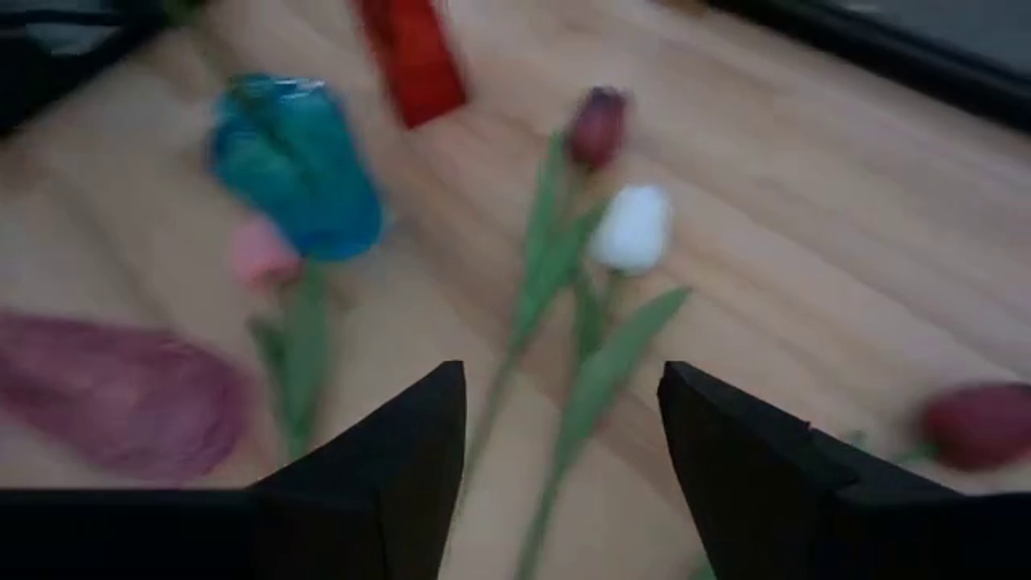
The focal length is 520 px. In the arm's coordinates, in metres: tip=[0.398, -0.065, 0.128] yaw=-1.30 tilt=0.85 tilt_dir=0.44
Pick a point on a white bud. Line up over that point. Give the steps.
White bud: at (632, 226)
Spot straight below the gripper: (600, 474)
Error right in the image ≈ 0.023 m
Error up in the image ≈ 0.111 m
Image right, in the arm's axes = (cos(yaw), sin(yaw)) = (cos(-1.30), sin(-1.30)) = (0.267, -0.964)
Image up, in the arm's axes = (-sin(yaw), cos(yaw)) = (0.964, 0.267)
Move = error right × image right + error up × image up = 0.023 × (0.267, -0.964) + 0.111 × (0.964, 0.267) = (0.113, 0.007) m
New position = tip + move = (0.398, -0.065) + (0.113, 0.007) = (0.511, -0.058) m
Distance to move = √(0.113² + 0.007²) = 0.113 m
Already lined up (within 0.02 m)? 0.113 ≥ 0.02, so no
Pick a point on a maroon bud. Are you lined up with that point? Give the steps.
Maroon bud: at (595, 120)
Spot straight below the gripper: (600, 474)
Error right in the image ≈ 0.010 m
Error up in the image ≈ 0.178 m
Image right, in the arm's axes = (cos(yaw), sin(yaw)) = (cos(-1.30), sin(-1.30)) = (0.267, -0.964)
Image up, in the arm's axes = (-sin(yaw), cos(yaw)) = (0.964, 0.267)
Move = error right × image right + error up × image up = 0.010 × (0.267, -0.964) + 0.178 × (0.964, 0.267) = (0.174, 0.038) m
New position = tip + move = (0.398, -0.065) + (0.174, 0.038) = (0.572, -0.027) m
Distance to move = √(0.174² + 0.038²) = 0.178 m
Lined up (within 0.02 m)? 0.178 ≥ 0.02, so no
